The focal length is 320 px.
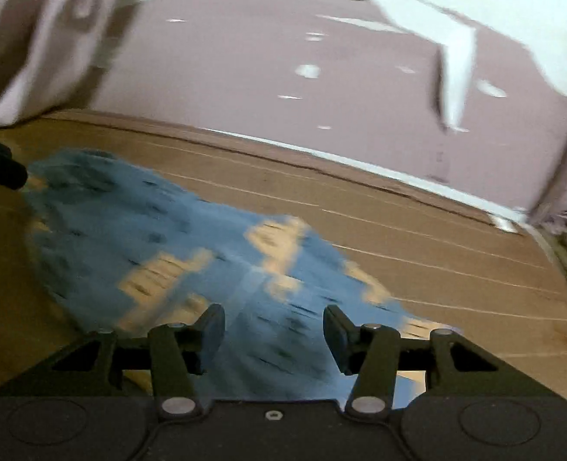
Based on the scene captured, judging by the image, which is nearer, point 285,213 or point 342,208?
point 285,213

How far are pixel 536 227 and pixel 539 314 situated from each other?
35.9 cm

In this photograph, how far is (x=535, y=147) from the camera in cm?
51.6

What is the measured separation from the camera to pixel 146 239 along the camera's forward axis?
0.767ft

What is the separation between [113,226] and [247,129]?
0.33 meters

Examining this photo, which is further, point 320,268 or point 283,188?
point 283,188

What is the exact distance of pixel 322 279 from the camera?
0.848 feet

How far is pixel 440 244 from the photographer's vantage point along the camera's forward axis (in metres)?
0.40

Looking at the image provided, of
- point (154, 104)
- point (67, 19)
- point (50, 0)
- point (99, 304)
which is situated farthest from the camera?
point (154, 104)

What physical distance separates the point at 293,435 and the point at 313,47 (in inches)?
19.74

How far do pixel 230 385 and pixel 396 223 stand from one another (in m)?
0.31

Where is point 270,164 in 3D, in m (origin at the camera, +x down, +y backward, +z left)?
(-0.090, -0.436, 0.017)

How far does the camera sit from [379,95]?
0.48 m

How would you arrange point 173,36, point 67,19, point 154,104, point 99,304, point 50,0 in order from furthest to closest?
point 154,104 → point 173,36 → point 67,19 → point 50,0 → point 99,304

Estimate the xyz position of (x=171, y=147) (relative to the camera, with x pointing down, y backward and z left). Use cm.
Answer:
(-11.0, -40.3, 14.9)

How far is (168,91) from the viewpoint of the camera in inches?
18.26

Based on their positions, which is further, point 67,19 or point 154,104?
point 154,104

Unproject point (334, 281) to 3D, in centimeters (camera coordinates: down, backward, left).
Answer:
(4.1, -26.1, -4.1)

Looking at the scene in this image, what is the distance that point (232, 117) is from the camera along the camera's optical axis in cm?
49.5

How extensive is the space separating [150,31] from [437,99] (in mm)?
484

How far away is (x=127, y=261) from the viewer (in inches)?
8.54

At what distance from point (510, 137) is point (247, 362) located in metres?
0.63

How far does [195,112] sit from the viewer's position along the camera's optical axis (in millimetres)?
486
